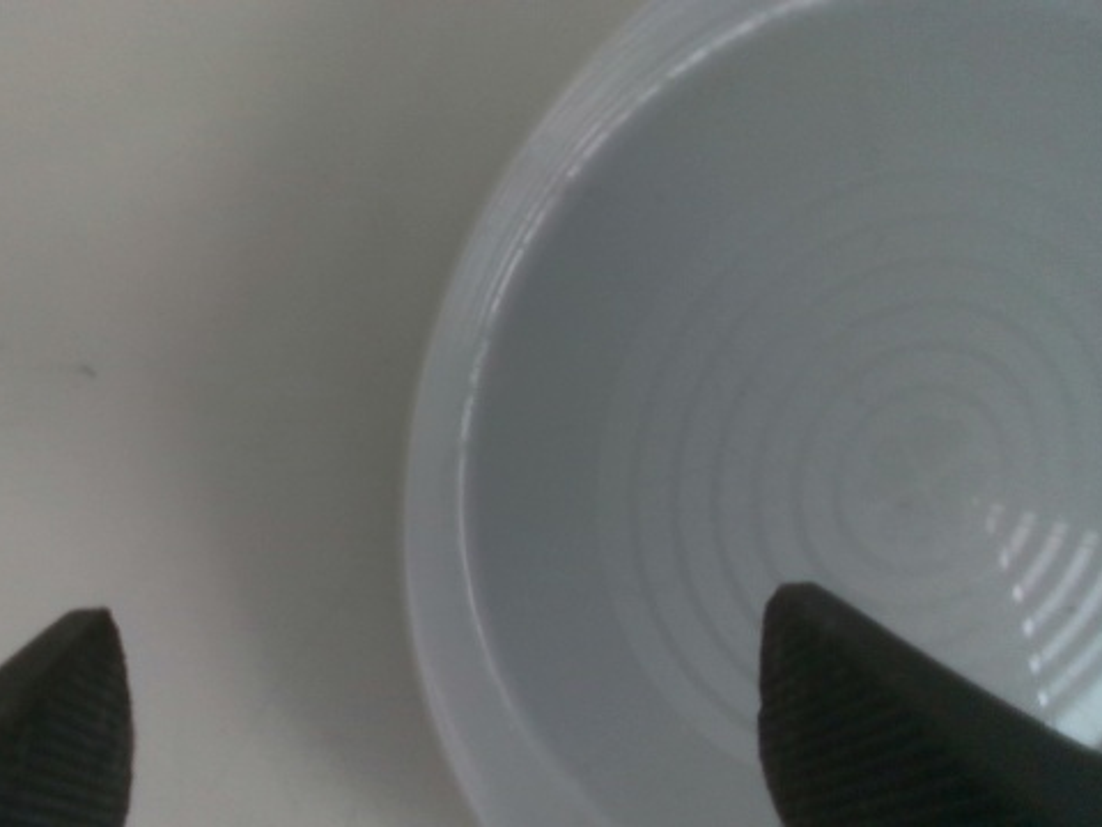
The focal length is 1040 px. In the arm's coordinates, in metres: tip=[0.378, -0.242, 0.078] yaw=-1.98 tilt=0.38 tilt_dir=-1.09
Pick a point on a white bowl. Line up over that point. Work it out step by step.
White bowl: pixel (788, 375)
Going straight down, the gripper lands at: (370, 590)
Gap right in the picture ≈ 0.070 m
Gap up in the picture ≈ 0.032 m
Picture right, in the arm's axes = (cos(yaw), sin(yaw)) = (cos(-1.98), sin(-1.98)) = (-0.398, -0.917)
Picture up, in the arm's axes = (-sin(yaw), cos(yaw)) = (0.917, -0.398)
Move = gap right × picture right + gap up × picture up = 0.070 × (-0.398, -0.917) + 0.032 × (0.917, -0.398) = (0.001, -0.077) m
New position = tip + move = (0.378, -0.242) + (0.001, -0.077) = (0.379, -0.319) m
Distance to move = √(0.001² + (-0.077)²) = 0.077 m
Already lined up (within 0.02 m)? 0.077 ≥ 0.02, so no
